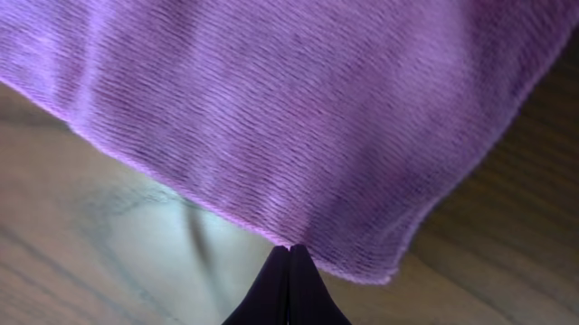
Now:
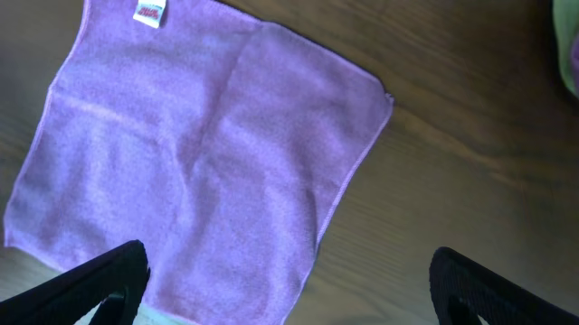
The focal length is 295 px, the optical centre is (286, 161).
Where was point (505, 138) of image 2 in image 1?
out of view
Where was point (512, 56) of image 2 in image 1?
out of view
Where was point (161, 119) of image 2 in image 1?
out of view
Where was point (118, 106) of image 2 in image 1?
out of view
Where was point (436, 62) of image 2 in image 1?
out of view
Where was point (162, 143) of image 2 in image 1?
out of view
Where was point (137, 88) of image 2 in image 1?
out of view
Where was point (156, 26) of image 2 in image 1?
out of view
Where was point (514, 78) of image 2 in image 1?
out of view
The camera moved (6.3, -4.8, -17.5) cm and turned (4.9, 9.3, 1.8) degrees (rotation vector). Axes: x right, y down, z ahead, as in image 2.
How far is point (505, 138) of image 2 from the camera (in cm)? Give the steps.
In image 1: out of view, so can't triangulate
Estimated depth ≈ 28.6 cm
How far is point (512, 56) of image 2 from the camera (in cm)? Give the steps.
In image 1: out of view, so can't triangulate
Estimated depth ≈ 27.7 cm
